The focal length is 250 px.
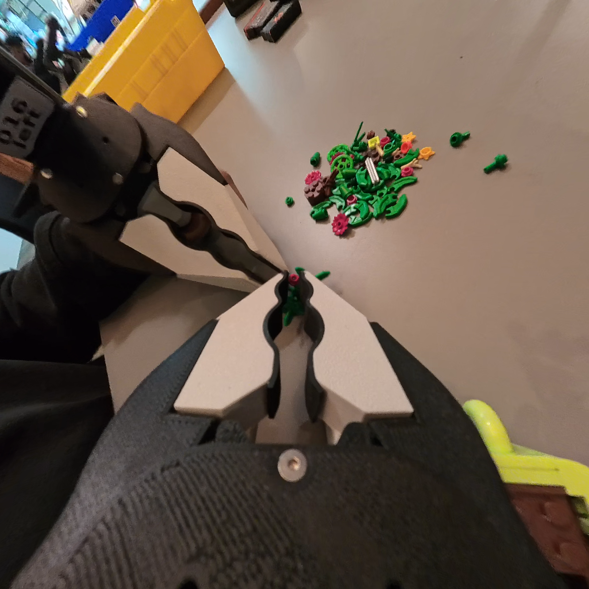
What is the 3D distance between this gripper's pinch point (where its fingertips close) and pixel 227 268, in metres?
0.042

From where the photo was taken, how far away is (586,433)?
9.4 cm

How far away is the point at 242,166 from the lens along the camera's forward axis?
0.278 meters

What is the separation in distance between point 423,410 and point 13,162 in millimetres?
2064

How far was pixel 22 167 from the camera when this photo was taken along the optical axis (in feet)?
4.309

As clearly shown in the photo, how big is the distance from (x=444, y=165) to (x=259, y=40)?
0.413 meters

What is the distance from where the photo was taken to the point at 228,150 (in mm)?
307

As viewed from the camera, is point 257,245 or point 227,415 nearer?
point 227,415

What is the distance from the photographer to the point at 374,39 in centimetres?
24.8

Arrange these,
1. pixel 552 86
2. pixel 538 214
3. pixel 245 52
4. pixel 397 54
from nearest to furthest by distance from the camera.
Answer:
pixel 538 214, pixel 552 86, pixel 397 54, pixel 245 52

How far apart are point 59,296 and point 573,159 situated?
1.357 ft

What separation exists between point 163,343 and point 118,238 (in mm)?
112

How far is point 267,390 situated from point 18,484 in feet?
0.738

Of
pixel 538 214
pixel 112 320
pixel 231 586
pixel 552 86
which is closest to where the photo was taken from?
pixel 231 586

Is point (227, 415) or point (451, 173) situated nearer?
point (227, 415)

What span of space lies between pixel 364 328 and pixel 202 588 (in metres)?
0.074

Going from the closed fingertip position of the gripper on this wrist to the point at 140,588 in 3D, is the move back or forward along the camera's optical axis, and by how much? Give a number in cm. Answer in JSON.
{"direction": "back", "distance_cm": 11.6}

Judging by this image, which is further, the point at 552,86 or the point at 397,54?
the point at 397,54

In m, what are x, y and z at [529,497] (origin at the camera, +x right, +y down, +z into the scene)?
(0.064, 0.055, 0.067)

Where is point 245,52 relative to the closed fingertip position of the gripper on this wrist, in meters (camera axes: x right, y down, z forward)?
(-0.077, -0.370, 0.240)

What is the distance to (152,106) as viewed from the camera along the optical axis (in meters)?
0.387

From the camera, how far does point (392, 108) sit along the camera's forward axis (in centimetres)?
20.3

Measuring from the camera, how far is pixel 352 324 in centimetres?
9.3

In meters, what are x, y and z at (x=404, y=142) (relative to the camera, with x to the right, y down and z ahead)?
(0.079, -0.109, 0.176)

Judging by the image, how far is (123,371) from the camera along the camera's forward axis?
244 millimetres

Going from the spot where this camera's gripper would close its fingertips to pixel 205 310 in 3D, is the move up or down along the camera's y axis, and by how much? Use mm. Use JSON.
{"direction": "down", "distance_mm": 29}

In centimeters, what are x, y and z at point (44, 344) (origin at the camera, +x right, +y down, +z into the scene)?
(-28.2, 5.6, 27.9)
